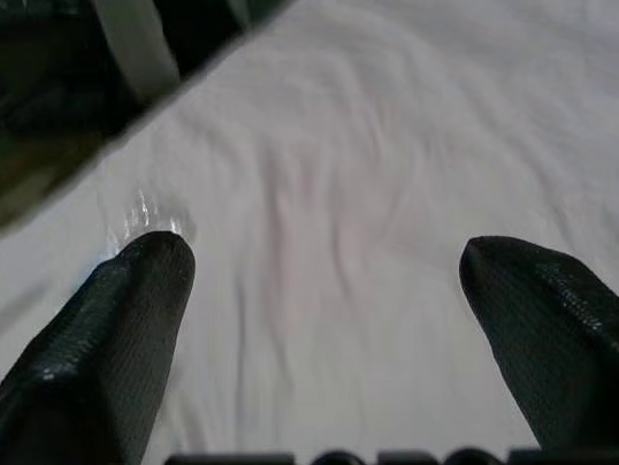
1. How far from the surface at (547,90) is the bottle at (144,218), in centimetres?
40.4 centimetres.
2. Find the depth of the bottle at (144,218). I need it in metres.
0.412 metres.
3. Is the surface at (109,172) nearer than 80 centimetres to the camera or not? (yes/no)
Yes.
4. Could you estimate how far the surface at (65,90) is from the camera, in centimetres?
79.7 centimetres.
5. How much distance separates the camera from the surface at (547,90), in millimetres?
457 millimetres.
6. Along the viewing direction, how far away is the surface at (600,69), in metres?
0.468 metres.
